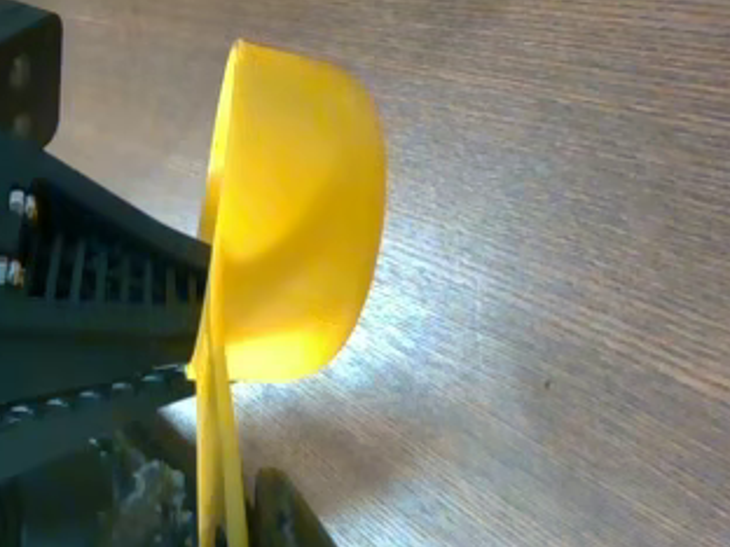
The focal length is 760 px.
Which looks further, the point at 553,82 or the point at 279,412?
the point at 279,412

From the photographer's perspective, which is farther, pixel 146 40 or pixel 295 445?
pixel 146 40

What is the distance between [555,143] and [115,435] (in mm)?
276

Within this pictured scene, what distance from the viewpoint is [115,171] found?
0.461 metres

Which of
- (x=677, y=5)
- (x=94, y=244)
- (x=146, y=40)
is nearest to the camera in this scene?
(x=94, y=244)

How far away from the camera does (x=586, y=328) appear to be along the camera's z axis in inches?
9.70

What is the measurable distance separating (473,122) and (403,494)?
5.48 inches

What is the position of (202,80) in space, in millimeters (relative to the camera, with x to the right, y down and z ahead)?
(-86, -103, 391)

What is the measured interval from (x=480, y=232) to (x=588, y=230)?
0.038 meters

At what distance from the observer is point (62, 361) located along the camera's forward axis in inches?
5.04

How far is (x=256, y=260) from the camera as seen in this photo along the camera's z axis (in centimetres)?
13.1

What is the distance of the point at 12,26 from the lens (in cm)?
17.4

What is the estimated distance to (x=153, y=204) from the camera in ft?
1.401

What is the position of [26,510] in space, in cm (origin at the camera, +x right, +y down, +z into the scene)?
(-15.8, 11.3, 34.2)

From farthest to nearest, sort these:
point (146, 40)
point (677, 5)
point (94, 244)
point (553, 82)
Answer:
point (146, 40), point (553, 82), point (677, 5), point (94, 244)

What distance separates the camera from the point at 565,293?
0.251m

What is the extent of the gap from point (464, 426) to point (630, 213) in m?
0.092

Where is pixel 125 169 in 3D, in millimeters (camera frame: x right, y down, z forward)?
(-148, -64, 451)

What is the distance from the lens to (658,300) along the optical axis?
232mm

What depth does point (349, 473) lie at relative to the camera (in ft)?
1.041

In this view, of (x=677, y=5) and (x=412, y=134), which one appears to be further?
(x=412, y=134)

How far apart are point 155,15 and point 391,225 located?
0.743 feet

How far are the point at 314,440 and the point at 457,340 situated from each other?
3.50 inches
